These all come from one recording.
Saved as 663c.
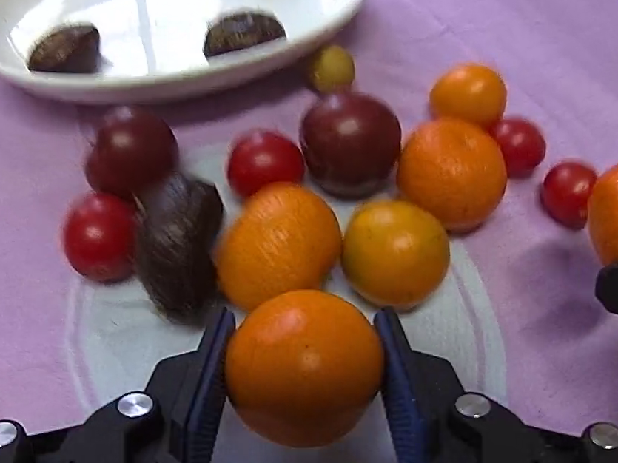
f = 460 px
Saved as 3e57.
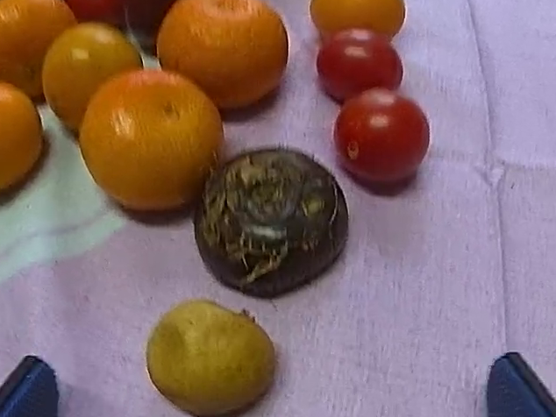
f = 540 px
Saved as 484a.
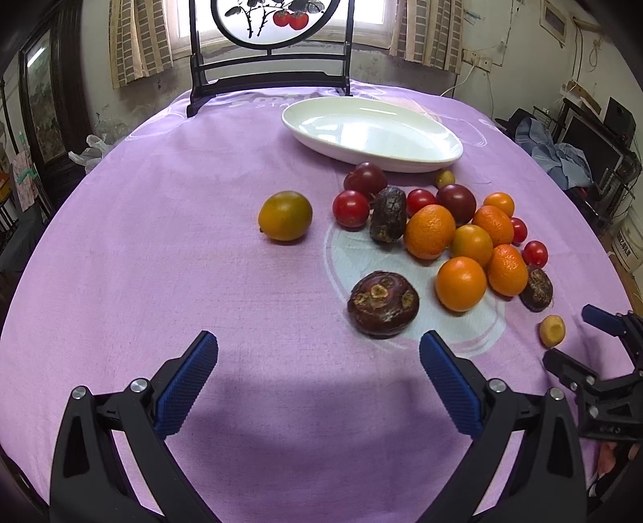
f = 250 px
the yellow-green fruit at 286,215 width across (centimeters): 3.7
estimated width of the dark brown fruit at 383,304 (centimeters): 4.2
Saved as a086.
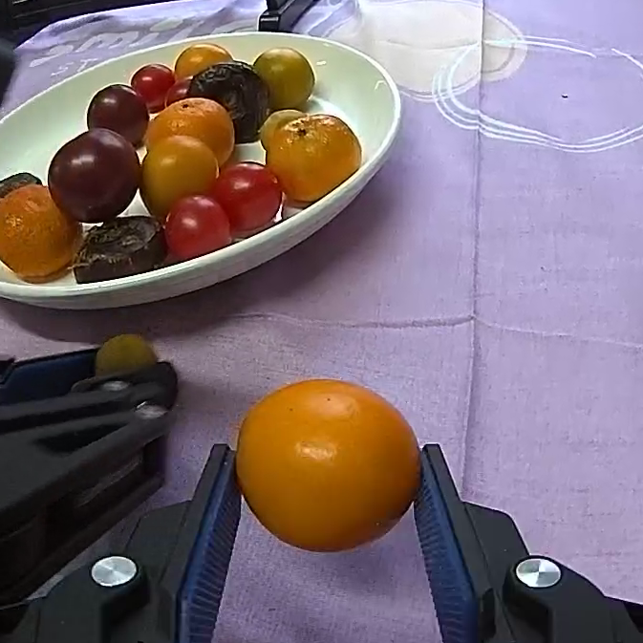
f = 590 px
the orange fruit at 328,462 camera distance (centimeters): 10.5
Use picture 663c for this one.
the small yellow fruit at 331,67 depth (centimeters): 21.7
